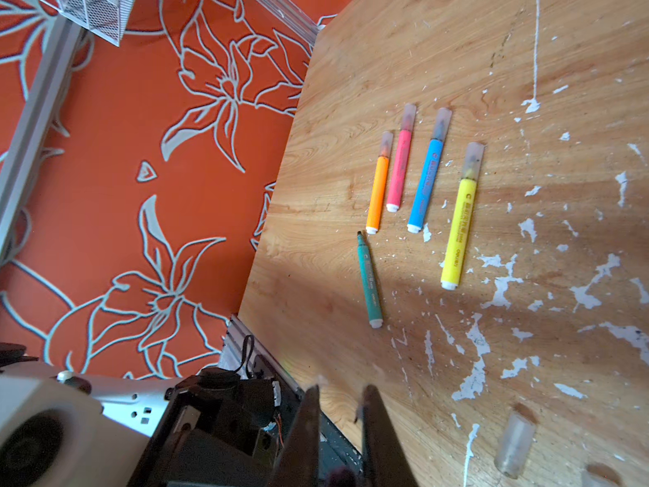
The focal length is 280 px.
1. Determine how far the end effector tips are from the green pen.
9.6 inches
